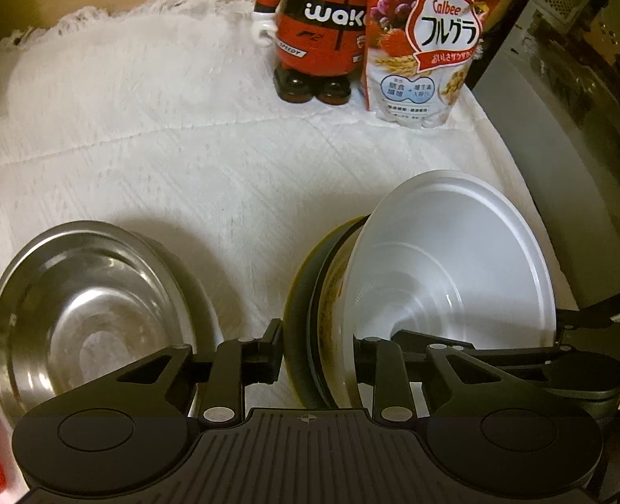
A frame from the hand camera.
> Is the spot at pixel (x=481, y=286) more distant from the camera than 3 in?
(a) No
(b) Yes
b
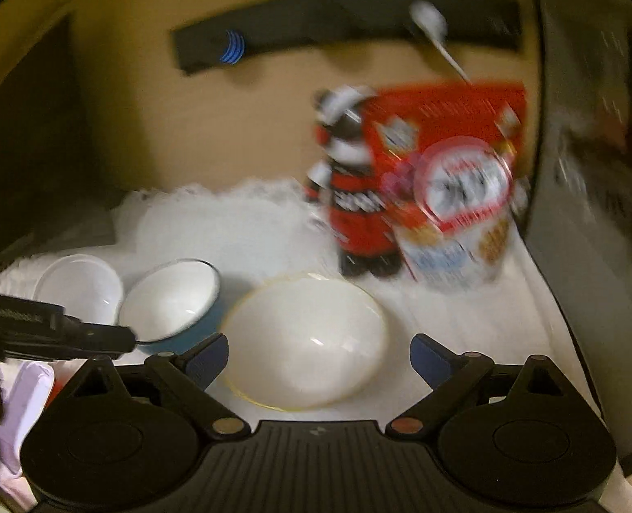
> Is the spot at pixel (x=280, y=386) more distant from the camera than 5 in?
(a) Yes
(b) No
a
